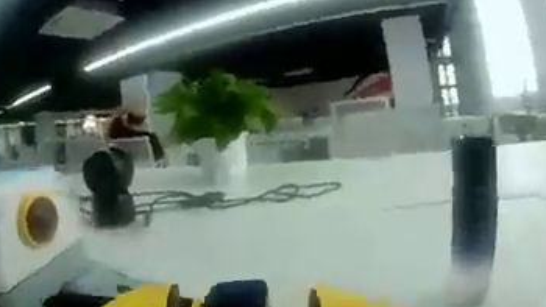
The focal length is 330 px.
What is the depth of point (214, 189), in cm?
82.1
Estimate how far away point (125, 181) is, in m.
0.53
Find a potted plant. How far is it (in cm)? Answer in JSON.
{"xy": [216, 109], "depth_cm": 88.0}
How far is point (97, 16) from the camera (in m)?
3.48
